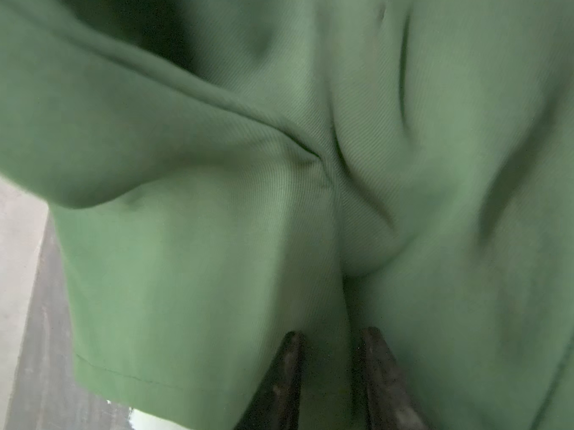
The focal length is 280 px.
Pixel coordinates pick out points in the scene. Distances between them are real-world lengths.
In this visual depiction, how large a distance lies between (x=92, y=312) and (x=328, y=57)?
163 mm

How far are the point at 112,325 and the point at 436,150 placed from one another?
0.531 feet

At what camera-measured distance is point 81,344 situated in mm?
176

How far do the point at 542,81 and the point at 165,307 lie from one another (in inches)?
5.95

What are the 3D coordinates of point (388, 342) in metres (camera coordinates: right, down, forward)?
(0.032, 0.037, 0.088)

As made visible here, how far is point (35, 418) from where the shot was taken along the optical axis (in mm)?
368

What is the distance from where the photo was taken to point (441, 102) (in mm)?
75

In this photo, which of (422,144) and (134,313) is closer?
(422,144)

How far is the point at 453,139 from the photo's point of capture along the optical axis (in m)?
0.075

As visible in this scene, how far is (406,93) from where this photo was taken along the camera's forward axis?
80 millimetres

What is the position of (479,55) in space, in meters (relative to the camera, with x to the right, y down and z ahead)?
(0.054, -0.042, 0.069)

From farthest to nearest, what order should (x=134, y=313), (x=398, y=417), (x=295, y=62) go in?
(x=134, y=313) > (x=295, y=62) > (x=398, y=417)

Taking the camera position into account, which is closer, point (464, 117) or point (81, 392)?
point (464, 117)

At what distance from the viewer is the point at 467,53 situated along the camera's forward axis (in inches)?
2.78

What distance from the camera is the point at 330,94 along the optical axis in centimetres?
8.7

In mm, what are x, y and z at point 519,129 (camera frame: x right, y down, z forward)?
(63, -22, 67)

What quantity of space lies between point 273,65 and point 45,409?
0.418 m

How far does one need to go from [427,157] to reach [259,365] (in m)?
0.085

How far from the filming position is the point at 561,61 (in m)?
0.061

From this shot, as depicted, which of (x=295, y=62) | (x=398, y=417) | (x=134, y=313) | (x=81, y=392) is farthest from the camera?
(x=81, y=392)

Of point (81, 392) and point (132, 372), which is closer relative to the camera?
point (132, 372)

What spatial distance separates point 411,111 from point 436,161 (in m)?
0.016

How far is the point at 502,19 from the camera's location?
0.217 ft
